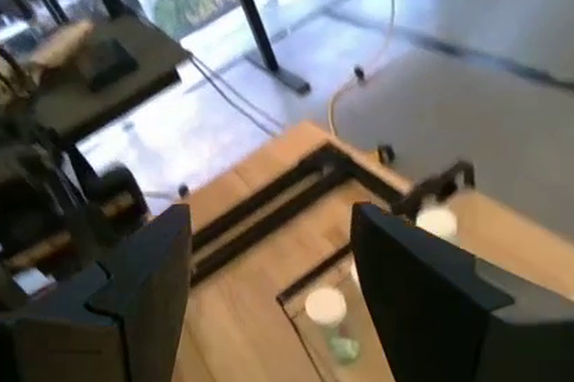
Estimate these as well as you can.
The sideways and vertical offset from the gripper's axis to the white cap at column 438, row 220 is 133 millimetres to the right and 107 millimetres down.
